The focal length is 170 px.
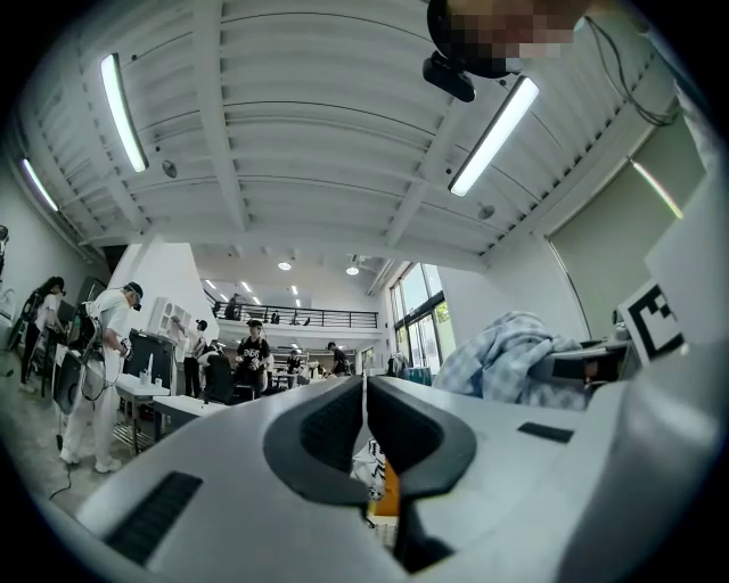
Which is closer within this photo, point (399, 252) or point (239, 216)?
point (239, 216)

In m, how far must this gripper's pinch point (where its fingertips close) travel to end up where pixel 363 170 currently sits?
1.89

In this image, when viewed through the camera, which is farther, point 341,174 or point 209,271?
point 209,271

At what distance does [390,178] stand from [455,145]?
0.72 m

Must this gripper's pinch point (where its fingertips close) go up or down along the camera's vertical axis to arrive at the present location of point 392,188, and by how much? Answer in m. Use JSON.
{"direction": "up", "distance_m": 1.173}

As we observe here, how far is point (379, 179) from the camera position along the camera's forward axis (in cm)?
161.5

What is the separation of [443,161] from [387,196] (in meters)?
0.70

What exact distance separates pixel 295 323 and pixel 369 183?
244.92 inches

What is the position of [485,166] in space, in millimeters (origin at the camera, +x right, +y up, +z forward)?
(1086, 1074, 1103)

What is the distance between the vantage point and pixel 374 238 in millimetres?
2284

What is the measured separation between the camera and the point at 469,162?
1093 mm

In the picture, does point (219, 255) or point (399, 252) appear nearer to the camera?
point (399, 252)

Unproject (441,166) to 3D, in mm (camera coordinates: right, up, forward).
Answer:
(814, 1249, 1422)

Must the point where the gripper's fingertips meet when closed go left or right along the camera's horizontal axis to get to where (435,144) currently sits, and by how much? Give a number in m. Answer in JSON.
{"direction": "right", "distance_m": 0.663}

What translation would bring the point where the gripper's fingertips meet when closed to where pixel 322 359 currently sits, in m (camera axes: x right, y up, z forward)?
(-1.611, -2.891, 6.828)

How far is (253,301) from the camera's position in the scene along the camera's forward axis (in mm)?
6732

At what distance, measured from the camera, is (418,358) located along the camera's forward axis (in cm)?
528.3

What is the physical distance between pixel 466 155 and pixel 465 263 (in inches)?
69.49

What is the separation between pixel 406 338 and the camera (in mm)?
6062

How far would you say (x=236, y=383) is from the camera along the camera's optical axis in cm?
175.0

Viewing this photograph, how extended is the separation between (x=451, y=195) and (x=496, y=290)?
6.311ft

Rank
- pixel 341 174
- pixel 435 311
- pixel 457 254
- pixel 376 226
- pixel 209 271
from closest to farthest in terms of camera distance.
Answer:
pixel 341 174 → pixel 376 226 → pixel 457 254 → pixel 435 311 → pixel 209 271

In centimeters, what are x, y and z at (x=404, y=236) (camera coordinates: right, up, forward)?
(63.9, 78.2, 237.8)

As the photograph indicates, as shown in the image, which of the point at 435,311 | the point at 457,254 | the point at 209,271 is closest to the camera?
the point at 457,254

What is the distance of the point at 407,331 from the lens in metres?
6.03

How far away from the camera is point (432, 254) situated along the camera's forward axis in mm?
2463

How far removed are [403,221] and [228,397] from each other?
303.9 cm
